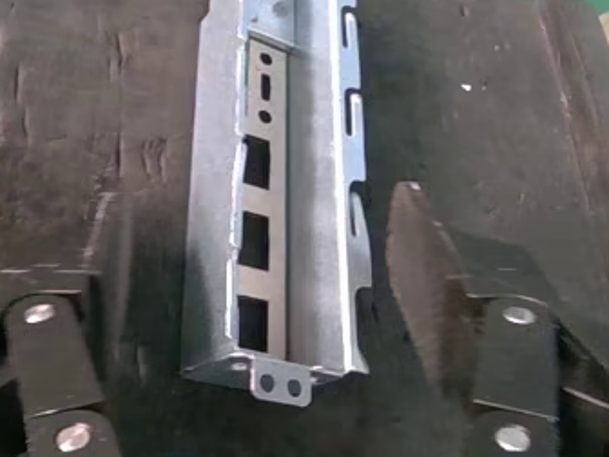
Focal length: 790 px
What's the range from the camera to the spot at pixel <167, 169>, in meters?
0.181 meters

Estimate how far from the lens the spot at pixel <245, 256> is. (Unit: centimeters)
18.0 centimeters

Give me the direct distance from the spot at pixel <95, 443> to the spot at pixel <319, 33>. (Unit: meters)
0.134 meters

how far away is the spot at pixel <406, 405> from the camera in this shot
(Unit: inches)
7.8 inches

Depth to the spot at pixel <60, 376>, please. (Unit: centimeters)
10.1 centimeters

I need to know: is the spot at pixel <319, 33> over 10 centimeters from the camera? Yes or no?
Yes

